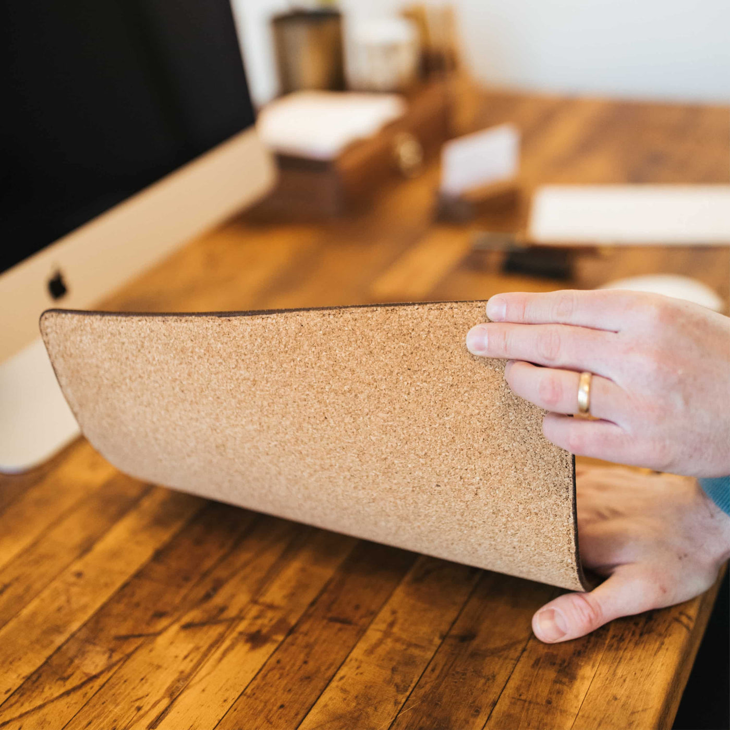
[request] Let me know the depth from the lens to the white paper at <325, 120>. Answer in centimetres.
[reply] 115 cm.
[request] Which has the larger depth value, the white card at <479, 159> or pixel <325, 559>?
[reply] The white card at <479, 159>.
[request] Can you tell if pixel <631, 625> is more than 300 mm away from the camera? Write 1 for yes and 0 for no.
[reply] 1
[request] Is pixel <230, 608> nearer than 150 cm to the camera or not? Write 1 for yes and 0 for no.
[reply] 1
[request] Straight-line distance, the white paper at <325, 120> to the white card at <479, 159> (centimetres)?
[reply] 17 cm.
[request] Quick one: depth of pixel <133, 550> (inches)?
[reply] 28 in.
